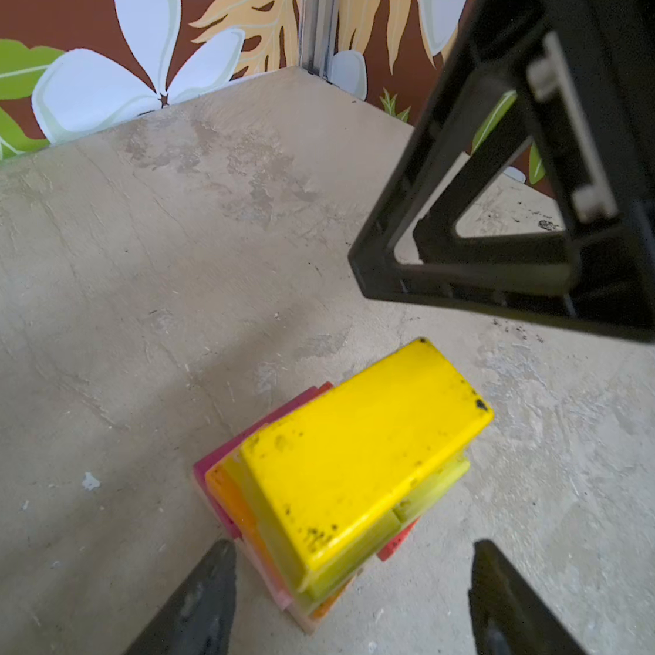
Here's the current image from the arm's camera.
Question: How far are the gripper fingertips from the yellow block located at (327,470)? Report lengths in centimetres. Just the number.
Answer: 2.7

